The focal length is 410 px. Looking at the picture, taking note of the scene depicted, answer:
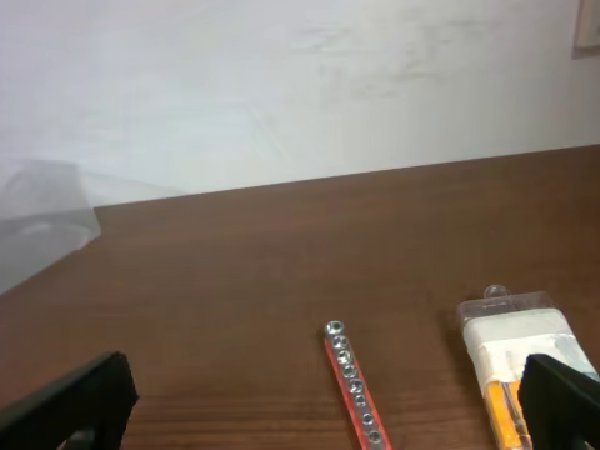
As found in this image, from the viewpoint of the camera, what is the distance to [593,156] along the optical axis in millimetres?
536

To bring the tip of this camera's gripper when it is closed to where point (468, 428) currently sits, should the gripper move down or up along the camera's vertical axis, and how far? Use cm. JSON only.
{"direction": "down", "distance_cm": 9.3}

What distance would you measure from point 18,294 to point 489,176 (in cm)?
59.7

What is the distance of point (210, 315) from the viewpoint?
0.386 meters

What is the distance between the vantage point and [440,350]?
0.992ft

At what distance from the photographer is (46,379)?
350mm

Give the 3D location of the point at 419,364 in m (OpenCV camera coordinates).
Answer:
(0.088, 0.103, 0.295)

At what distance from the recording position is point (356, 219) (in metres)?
0.494

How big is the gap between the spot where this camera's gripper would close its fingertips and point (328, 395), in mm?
211

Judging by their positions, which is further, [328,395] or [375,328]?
[375,328]

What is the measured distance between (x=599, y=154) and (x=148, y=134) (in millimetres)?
645

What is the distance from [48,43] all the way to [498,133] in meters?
0.631

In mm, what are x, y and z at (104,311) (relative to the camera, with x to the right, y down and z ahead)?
(-196, 88, 418)

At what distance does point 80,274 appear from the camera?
491 mm

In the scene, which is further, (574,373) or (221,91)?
(221,91)

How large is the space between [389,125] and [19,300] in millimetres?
507

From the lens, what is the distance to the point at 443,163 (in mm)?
596

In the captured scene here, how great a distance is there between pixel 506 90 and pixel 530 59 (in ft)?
0.153

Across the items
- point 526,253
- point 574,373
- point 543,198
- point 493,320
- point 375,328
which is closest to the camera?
point 574,373

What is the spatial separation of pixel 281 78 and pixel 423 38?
0.193 meters

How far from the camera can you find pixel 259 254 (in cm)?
46.3

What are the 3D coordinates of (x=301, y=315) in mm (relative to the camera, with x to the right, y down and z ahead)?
(2, 81, 363)

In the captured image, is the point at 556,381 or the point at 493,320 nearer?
the point at 556,381

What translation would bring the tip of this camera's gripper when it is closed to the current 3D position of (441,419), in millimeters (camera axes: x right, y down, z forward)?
(86, 91, 161)

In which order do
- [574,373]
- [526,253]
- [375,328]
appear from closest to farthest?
1. [574,373]
2. [375,328]
3. [526,253]

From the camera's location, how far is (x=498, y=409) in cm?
23.5

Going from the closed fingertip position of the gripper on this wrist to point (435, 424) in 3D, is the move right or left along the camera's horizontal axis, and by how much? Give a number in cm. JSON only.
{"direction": "right", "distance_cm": 8.1}
